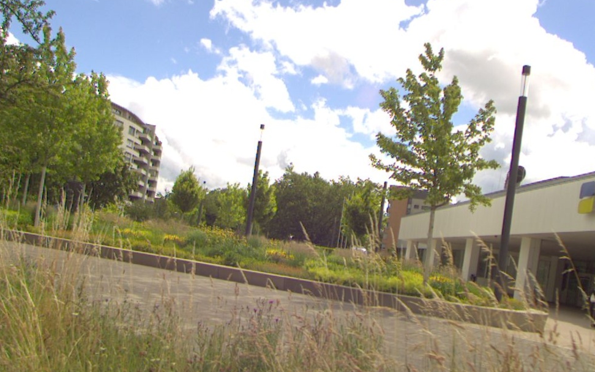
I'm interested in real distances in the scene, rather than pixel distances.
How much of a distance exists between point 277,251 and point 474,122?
9623mm

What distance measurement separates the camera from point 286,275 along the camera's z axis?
1541 centimetres

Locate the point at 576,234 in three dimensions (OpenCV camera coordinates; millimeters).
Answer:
(12694, 2149, 27678)

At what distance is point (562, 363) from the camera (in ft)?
30.0

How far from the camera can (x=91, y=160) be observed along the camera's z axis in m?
25.8

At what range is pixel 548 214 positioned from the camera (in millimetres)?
29477

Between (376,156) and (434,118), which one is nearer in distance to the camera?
(434,118)

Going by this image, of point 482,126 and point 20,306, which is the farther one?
point 482,126

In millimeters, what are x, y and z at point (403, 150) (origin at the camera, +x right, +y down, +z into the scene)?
(2473, -769, 14252)

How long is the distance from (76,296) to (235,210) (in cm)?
5572

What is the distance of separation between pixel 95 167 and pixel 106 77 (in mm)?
4013

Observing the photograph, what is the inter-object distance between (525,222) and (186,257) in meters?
21.3

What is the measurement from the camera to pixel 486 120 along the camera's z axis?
14.7 m

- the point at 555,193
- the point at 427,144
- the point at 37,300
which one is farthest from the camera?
the point at 555,193

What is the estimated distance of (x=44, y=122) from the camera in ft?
65.9

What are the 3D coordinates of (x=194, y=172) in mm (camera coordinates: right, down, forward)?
(-8526, -967, 49818)

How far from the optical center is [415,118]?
1484 centimetres

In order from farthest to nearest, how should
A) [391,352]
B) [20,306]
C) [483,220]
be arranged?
[483,220] → [391,352] → [20,306]

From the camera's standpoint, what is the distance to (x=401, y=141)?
16198mm

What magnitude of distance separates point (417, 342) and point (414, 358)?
142 centimetres

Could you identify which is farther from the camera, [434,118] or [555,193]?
[555,193]

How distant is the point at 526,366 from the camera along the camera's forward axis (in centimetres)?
820

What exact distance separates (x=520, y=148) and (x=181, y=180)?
36.9m
